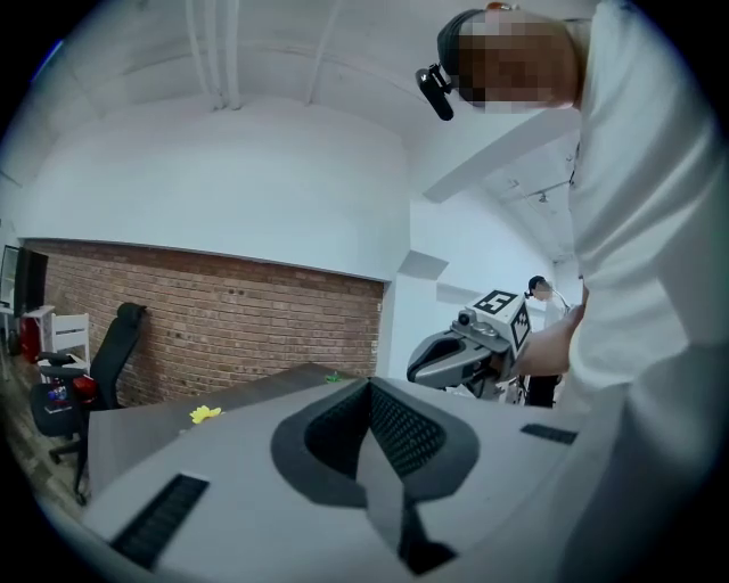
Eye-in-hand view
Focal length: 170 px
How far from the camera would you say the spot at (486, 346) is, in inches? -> Somewhere near 7.6 in.
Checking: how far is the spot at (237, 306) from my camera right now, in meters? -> About 1.005 m from the camera.
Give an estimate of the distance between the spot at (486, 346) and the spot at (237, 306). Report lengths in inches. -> Best guess: 51.1 in.
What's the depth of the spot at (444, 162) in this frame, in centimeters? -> About 100.4 cm from the camera.
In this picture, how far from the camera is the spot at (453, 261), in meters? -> 1.610 m.
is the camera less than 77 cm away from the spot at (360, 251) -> Nope
